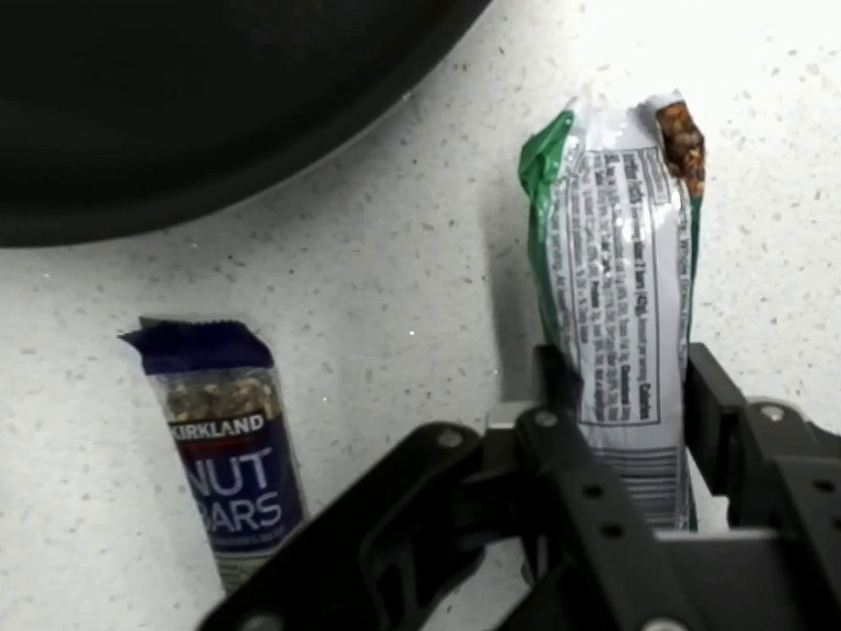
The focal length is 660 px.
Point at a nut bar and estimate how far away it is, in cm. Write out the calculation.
Location: (230, 442)
Edge pixels: (180, 458), (284, 416)
Span in pixels = sqrt((284 - 180)^2 + (458 - 416)^2) = 112 px
True span ≈ 3.3 cm
Depth = focal length * true span / span in pixels = 660 * 3.3 / 112 = 19.4 cm
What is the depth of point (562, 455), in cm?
11.0
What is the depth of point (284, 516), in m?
0.210
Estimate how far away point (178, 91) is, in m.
0.187
